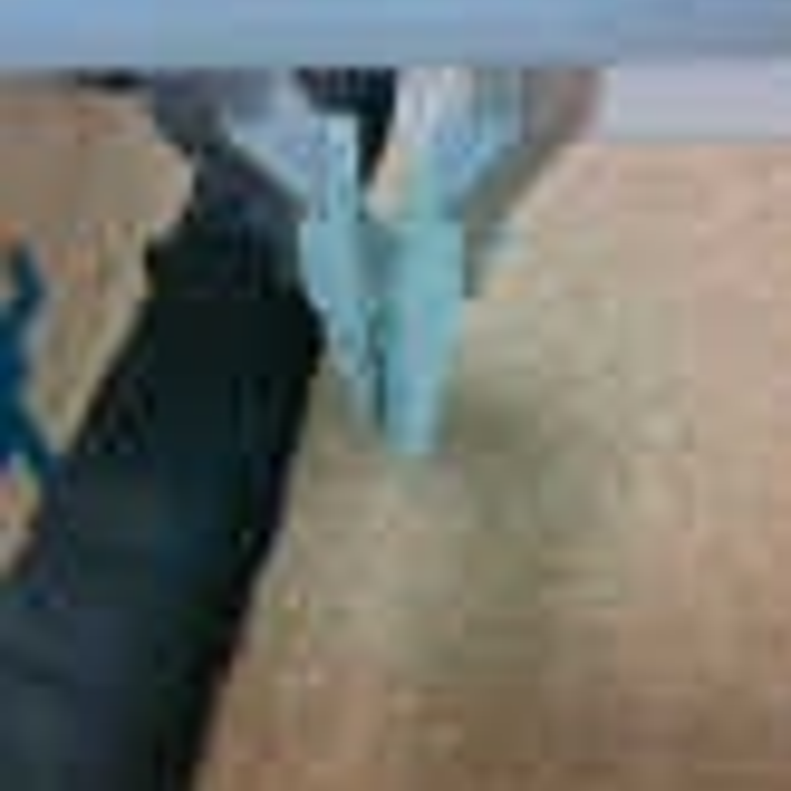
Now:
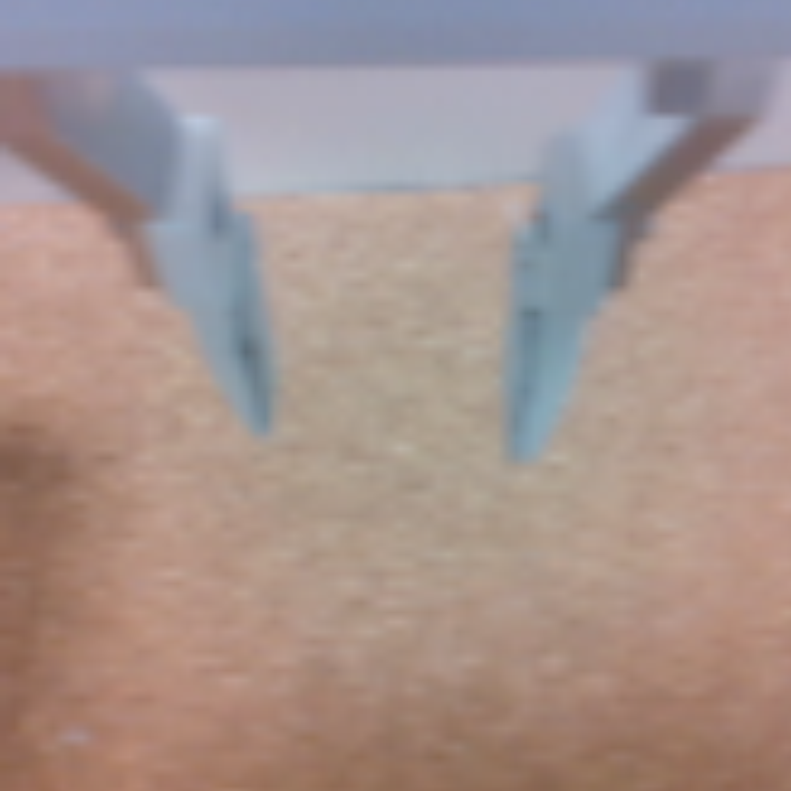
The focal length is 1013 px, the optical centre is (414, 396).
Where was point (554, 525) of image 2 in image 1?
[427, 534]
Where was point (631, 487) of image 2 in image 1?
[531, 503]
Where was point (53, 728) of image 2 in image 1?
out of view
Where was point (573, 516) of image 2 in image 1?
[453, 527]
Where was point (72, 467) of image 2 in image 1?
out of view
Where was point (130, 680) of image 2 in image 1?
out of view
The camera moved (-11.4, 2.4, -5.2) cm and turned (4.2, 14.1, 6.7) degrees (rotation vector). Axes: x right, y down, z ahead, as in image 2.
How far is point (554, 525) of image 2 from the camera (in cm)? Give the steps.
Same point in image 1: (427, 534)
Lens distortion: small
With the camera's turn undone = (427, 534) rotated by (-4.2, -14.1, -6.7) degrees = (194, 628)
Disparity in x = 194 − 554 = -360 px
Pixels from centre = 194 − 414 = -220 px
Depth = (focal length × move right − pixels from centre × move ahead) ÷ disparity = (1013 × (-11.4) − (-220) × (-5.2)) ÷ (-360) = (-11548.2 − 1144) ÷ (-360) = -12692.2 ÷ (-360) = 35.3 cm
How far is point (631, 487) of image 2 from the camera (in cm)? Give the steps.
Same point in image 1: (531, 503)
Lens distortion: small
With the camera's turn undone = (531, 503) rotated by (-4.2, -14.1, -6.7) degrees = (297, 579)
Disparity in x = 297 − 631 = -334 px
Pixels from centre = 297 − 414 = -117 px
Depth = (focal length × move right − pixels from centre × move ahead) ÷ disparity = (1013 × (-11.4) − (-117) × (-5.2)) ÷ (-334) = (-11548.2 − 608.4) ÷ (-334) = -12156.6 ÷ (-334) = 36.4 cm
